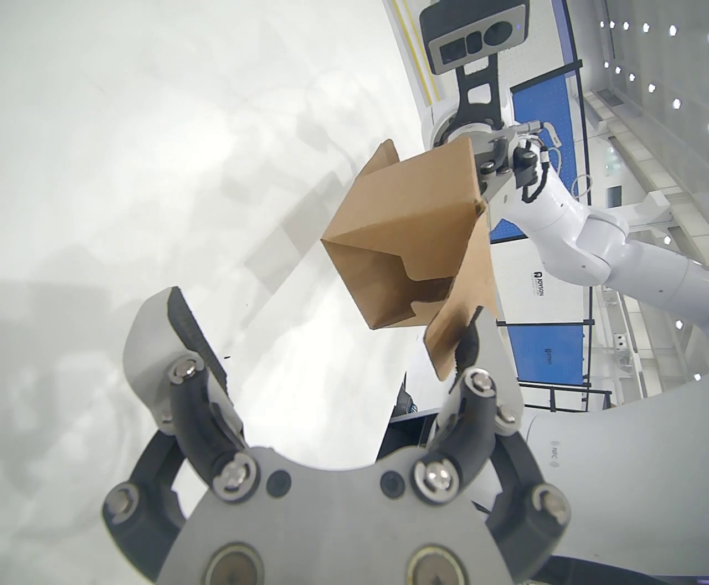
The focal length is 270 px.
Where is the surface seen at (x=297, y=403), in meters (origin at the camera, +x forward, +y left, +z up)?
(0.251, 0.039, -0.101)

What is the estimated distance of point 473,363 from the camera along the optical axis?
9.2cm

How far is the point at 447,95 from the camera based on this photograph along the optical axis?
8.066ft

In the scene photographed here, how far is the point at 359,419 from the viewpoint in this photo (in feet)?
1.087

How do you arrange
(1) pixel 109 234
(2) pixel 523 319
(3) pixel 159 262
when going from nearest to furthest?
(1) pixel 109 234 → (3) pixel 159 262 → (2) pixel 523 319

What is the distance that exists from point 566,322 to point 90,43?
13.725ft

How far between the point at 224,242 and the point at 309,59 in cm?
25.4

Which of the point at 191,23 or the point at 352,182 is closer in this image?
the point at 191,23

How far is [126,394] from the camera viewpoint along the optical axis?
14.6cm

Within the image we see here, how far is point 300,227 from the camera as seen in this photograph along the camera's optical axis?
26.9cm

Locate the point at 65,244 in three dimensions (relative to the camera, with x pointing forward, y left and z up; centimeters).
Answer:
(12.9, 14.2, 2.8)

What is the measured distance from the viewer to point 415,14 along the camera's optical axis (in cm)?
217.8

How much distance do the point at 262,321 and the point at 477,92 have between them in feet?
0.937

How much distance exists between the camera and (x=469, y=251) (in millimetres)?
109

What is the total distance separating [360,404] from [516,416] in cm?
27.8

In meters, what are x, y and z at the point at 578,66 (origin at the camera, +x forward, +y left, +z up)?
(1.813, -1.853, 1.780)

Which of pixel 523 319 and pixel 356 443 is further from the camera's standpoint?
pixel 523 319

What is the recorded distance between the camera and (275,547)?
1.84 inches

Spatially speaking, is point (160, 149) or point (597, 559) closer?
point (160, 149)

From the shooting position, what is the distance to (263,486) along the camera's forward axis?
5.6cm

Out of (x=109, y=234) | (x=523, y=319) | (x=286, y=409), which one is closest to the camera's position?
(x=109, y=234)

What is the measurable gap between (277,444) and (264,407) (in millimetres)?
38

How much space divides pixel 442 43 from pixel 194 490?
13.60 inches
